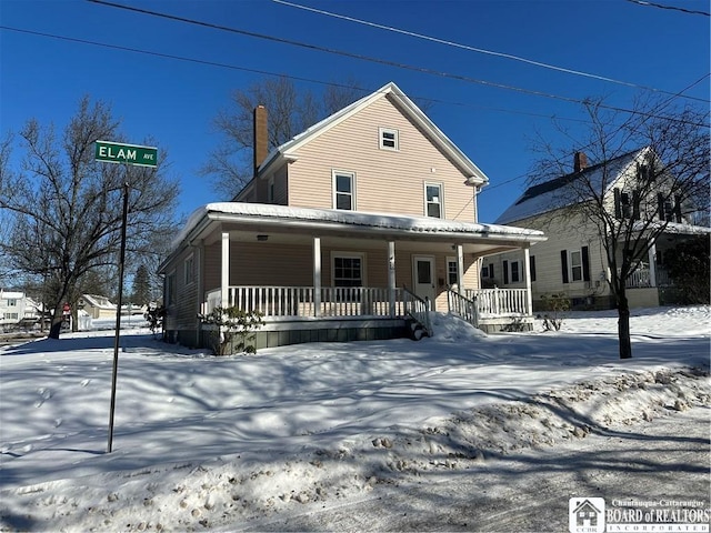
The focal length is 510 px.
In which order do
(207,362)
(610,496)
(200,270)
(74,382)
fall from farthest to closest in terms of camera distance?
(200,270)
(207,362)
(74,382)
(610,496)

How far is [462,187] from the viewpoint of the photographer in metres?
19.7

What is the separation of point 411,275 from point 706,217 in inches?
344

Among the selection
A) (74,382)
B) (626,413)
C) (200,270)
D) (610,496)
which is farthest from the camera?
(200,270)

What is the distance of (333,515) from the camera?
12.0ft

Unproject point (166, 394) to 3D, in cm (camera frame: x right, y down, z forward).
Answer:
(-278, 188, 744)

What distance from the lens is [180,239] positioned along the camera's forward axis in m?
15.7

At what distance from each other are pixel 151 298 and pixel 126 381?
6225 centimetres

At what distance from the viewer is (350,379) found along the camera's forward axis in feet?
28.7

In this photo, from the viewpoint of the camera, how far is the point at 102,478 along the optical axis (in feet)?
13.4

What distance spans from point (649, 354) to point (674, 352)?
0.61 m

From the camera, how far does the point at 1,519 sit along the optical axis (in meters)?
3.62

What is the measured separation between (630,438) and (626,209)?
651 centimetres

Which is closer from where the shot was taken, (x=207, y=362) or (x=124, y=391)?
(x=124, y=391)

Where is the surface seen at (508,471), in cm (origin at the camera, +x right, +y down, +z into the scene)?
(136, 183, 452)

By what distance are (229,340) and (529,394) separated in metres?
7.04

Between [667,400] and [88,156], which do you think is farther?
[88,156]

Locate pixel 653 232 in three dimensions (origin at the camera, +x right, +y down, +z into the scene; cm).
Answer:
(638, -72, 1084)

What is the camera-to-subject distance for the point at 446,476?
4.42 m

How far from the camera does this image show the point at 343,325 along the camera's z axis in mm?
13406

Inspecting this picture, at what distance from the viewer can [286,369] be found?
9.12 m

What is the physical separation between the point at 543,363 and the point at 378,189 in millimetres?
10149

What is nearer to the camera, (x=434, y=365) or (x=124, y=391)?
(x=124, y=391)
